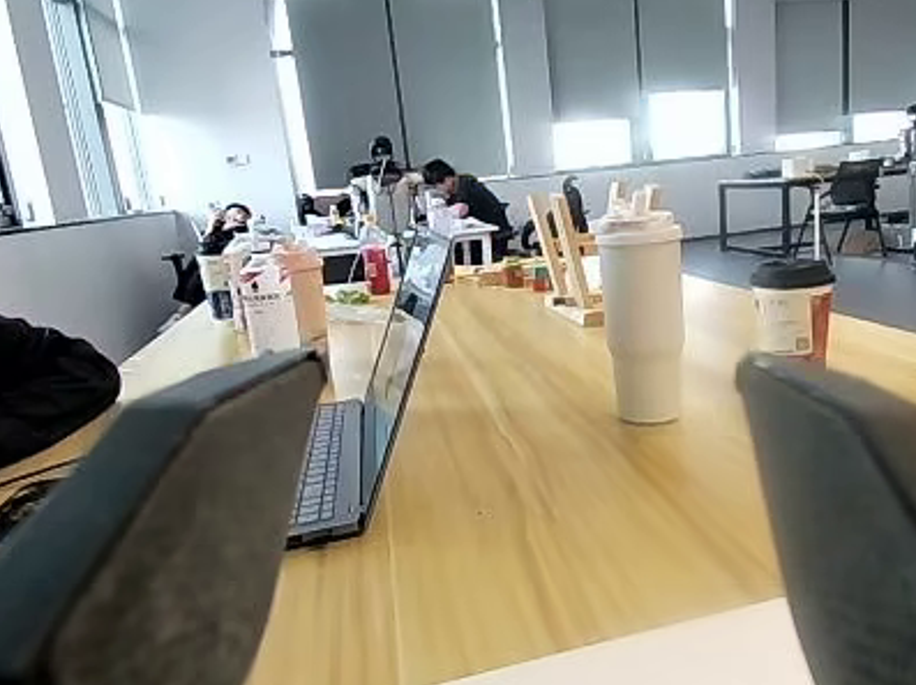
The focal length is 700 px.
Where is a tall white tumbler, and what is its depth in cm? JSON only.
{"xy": [642, 307], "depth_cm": 61.1}
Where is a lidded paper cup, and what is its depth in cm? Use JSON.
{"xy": [792, 307], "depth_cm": 62.7}
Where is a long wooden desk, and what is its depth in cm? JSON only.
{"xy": [515, 483], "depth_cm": 55.1}
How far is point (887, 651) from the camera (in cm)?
6.2
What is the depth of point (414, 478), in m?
0.572
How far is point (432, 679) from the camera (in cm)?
35.3
